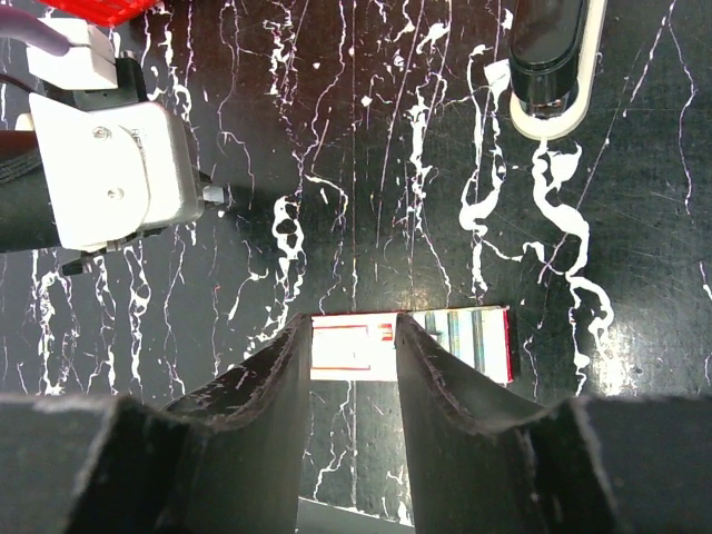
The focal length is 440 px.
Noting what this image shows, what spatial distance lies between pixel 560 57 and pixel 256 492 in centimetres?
18.1

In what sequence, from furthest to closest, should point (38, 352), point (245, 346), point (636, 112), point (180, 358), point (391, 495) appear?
point (38, 352)
point (180, 358)
point (245, 346)
point (391, 495)
point (636, 112)

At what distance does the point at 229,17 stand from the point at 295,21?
0.212ft

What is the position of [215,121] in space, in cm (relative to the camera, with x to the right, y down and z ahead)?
(-11.1, -11.5, 33.3)

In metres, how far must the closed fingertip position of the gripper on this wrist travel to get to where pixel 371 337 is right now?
0.107

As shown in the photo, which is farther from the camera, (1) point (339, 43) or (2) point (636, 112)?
(1) point (339, 43)

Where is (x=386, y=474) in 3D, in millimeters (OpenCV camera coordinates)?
(16, 122, 260)

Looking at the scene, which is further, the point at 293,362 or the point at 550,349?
the point at 550,349

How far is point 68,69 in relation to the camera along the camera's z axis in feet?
0.442

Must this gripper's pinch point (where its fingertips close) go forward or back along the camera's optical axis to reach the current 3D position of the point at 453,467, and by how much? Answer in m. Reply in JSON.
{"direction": "back", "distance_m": 0.089}

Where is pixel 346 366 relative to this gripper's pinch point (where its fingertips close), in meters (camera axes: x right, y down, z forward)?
(-0.007, 0.037, 0.112)

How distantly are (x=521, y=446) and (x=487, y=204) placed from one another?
0.208 metres

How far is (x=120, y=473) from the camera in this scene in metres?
0.035

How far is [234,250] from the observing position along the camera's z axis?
32.0cm

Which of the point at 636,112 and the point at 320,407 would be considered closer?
the point at 636,112

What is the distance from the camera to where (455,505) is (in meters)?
0.066

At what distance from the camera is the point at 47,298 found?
1.415 feet

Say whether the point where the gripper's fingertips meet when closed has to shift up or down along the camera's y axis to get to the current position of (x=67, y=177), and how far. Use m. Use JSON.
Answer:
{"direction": "up", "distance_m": 0.051}

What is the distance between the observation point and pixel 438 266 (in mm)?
249

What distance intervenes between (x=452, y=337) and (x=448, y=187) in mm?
85

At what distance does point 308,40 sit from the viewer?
0.968 feet

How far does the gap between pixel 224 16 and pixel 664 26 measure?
0.291m

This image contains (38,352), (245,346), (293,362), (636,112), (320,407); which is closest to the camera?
(293,362)

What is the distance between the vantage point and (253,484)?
0.209ft

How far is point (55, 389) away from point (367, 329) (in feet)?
1.162

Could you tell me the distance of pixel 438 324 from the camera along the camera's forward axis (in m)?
0.243

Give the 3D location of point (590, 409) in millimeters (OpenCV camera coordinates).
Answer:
(18, 11, 34)
